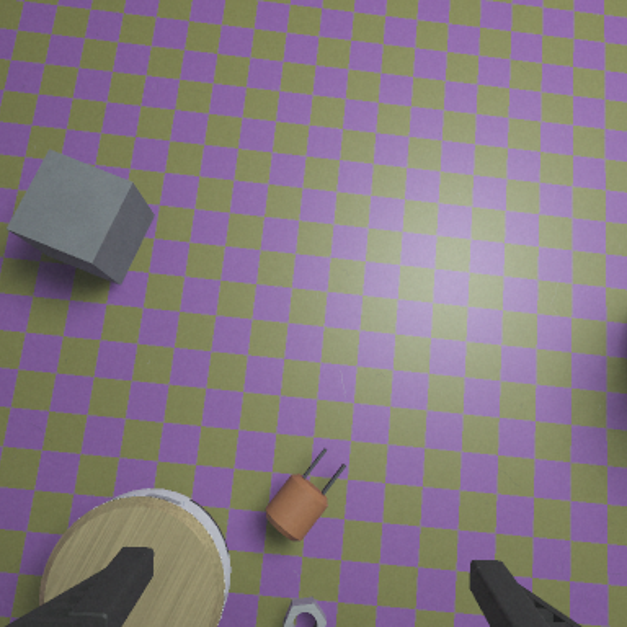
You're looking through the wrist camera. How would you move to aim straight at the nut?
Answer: Left 0.5 centimeters, then down 7.2 centimeters
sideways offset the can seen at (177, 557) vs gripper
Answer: Left 6.3 centimeters
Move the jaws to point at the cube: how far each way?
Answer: Left 11.4 centimeters, then up 12.3 centimeters
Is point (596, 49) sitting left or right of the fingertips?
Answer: Right
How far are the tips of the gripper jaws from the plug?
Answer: Approximately 10.3 centimeters
